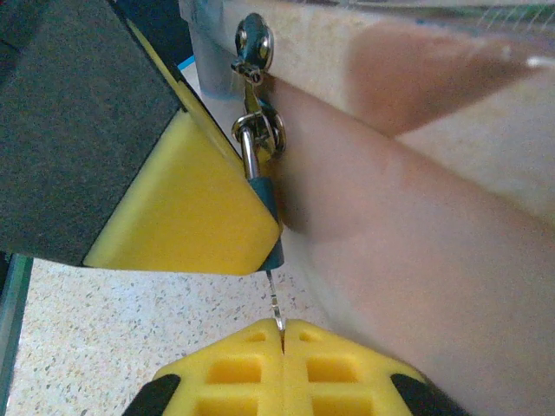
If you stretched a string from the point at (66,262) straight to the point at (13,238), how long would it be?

10 mm

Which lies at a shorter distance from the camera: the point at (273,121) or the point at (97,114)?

the point at (97,114)

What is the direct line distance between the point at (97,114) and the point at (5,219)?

26 mm

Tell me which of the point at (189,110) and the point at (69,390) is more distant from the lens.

the point at (69,390)

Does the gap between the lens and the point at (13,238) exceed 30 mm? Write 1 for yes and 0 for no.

1

